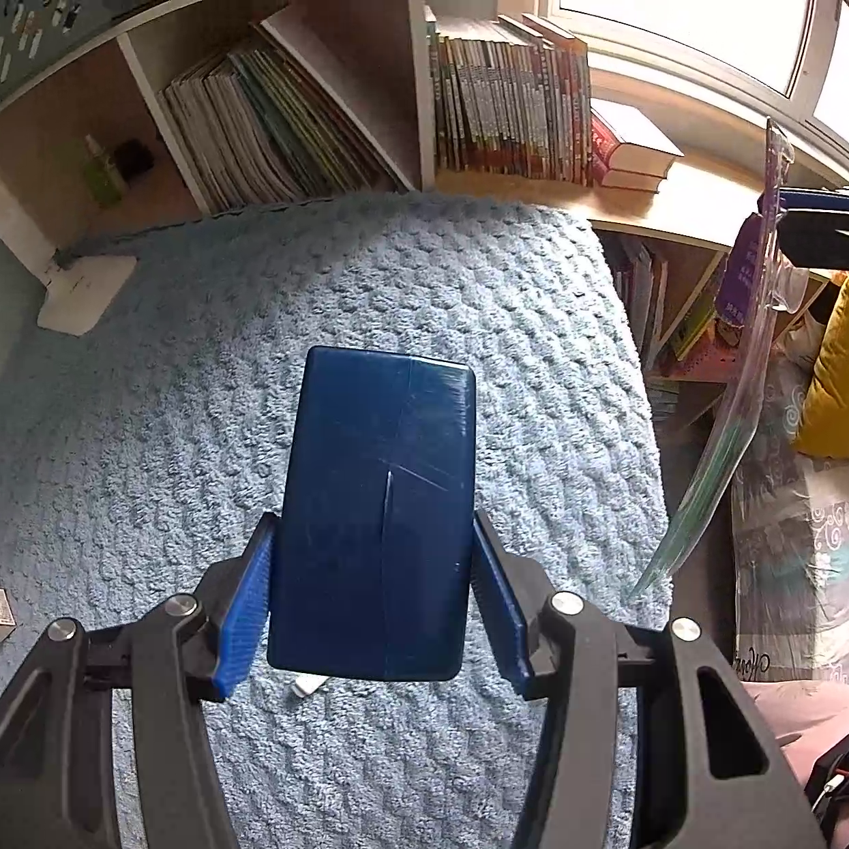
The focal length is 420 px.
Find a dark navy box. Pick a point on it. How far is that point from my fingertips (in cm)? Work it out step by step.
Where the fingertips would meet: at (373, 541), depth: about 13.1 cm
Dark navy box: at (370, 567), depth: about 10.2 cm
Ahead = object depth - fingertip depth = 10.2 - 13.1 = -2.9 cm
Right of the fingertips: about -0.1 cm
Down from the fingertips: about -0.1 cm
Straight-line distance = sqrt(ahead^2 + right^2 + down^2) = sqrt((-2.9)^2 + (-0.1)^2 + (-0.1)^2) = 2.9 cm
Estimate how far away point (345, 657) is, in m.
0.096
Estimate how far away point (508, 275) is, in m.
0.348
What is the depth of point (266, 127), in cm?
34.4
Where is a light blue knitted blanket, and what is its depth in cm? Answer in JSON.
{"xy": [135, 451], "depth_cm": 32.3}
